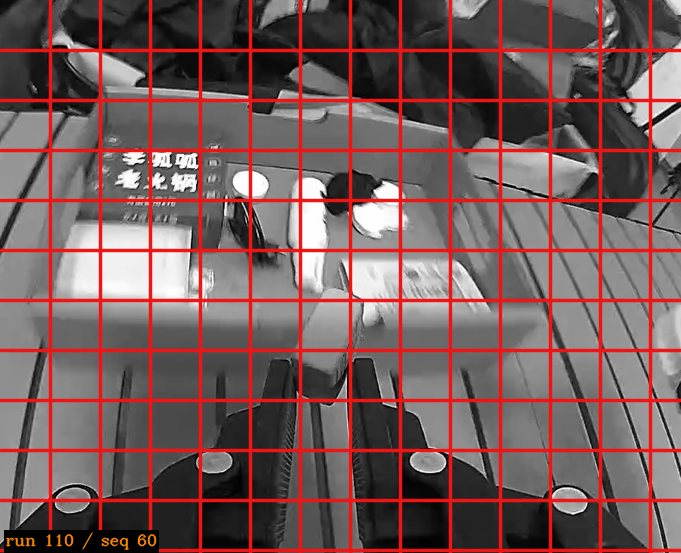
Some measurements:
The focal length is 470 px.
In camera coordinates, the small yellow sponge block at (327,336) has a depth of 11.8 cm.
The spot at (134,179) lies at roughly 30.8 cm from the camera.
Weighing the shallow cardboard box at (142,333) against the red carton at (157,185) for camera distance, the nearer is the shallow cardboard box.
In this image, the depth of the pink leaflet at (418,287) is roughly 34.1 cm.
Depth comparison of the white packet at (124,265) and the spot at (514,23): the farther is the spot at (514,23).
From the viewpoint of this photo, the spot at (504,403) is 32.6 cm away.
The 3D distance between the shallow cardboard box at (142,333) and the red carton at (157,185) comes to 13.4 cm.
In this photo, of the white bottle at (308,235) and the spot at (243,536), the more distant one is the white bottle at (308,235).
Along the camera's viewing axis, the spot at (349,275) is 33.4 cm out.
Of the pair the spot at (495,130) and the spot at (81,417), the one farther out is the spot at (495,130).
